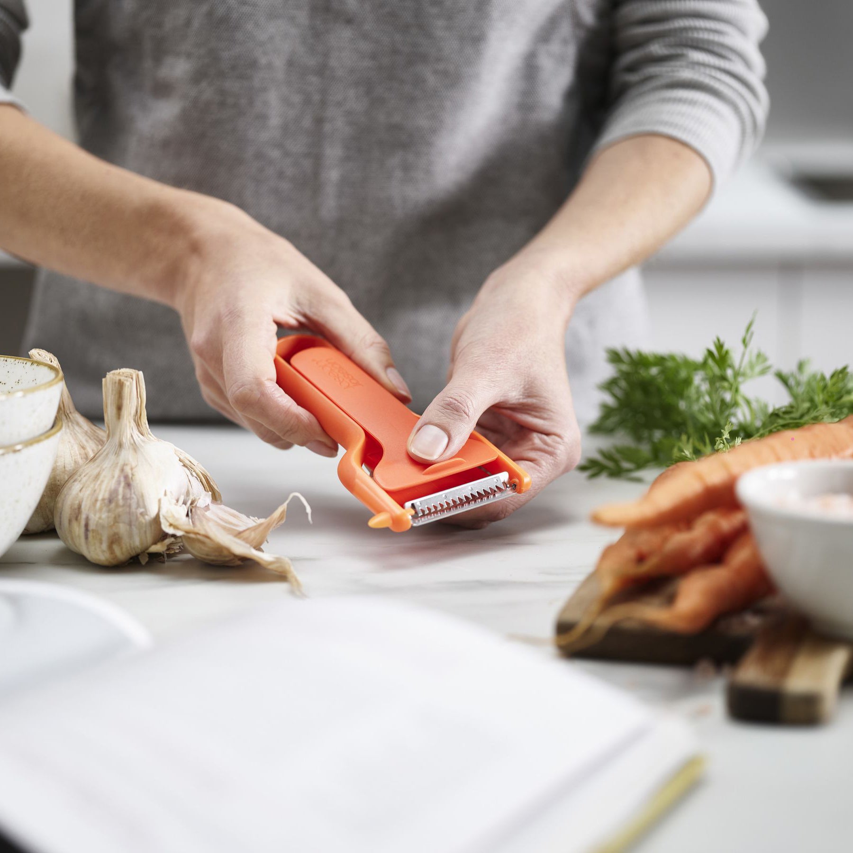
What's the camera's distance to the orange vegetable peeler at column 388, row 440? Report lengths in mm. Answer: approximately 588 millimeters
